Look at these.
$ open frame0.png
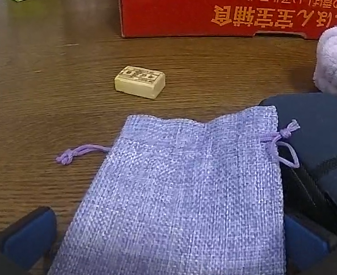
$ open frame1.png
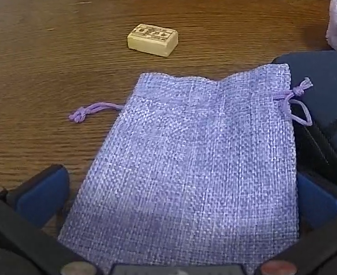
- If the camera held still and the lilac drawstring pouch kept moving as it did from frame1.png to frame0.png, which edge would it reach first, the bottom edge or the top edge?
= the bottom edge
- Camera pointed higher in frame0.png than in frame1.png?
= yes
